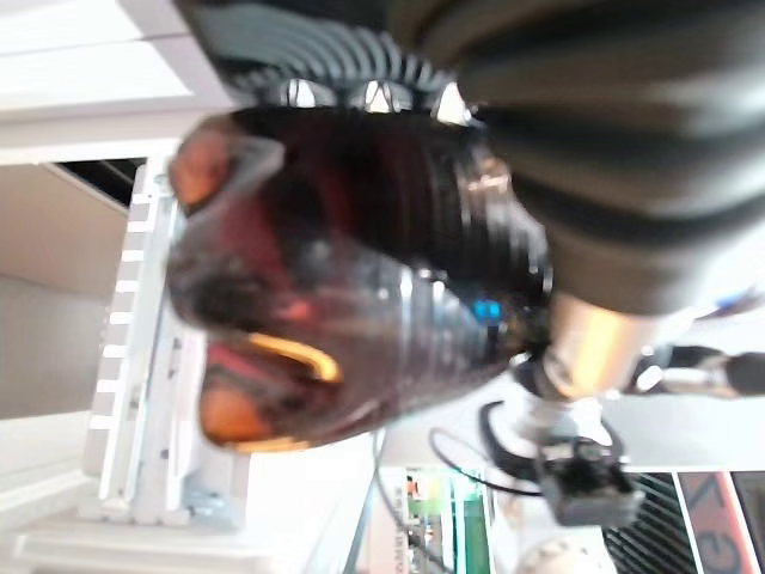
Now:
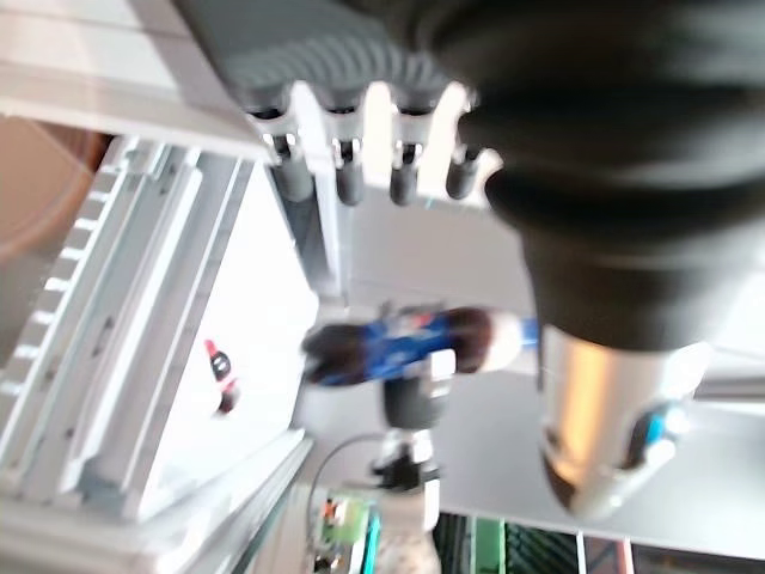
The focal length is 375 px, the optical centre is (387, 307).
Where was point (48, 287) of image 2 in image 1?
[113, 322]
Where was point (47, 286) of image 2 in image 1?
[111, 321]
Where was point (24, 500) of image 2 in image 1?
[136, 524]
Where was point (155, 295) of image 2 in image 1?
hidden
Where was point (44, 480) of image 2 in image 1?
[152, 501]
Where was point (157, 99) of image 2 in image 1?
[171, 110]
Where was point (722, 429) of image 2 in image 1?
out of view
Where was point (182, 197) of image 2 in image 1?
hidden
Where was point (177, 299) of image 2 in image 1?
hidden
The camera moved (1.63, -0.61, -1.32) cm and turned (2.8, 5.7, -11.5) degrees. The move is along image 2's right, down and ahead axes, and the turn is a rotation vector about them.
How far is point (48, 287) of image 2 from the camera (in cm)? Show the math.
In image 1: (113, 322)
Lens distortion: small
Without the rotation = (113, 322) rotated by (-2.8, -5.7, 11.5) degrees = (52, 279)
Disparity in y = 279 − 287 = -8 px, too small to triangulate
Estimated depth ≈ 36.1 cm
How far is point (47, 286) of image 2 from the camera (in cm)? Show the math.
In image 1: (111, 321)
Lens distortion: small
Without the rotation = (111, 321) rotated by (-2.8, -5.7, 11.5) degrees = (50, 277)
Disparity in y = 277 − 286 = -9 px, too small to triangulate
Estimated depth ≈ 36.3 cm
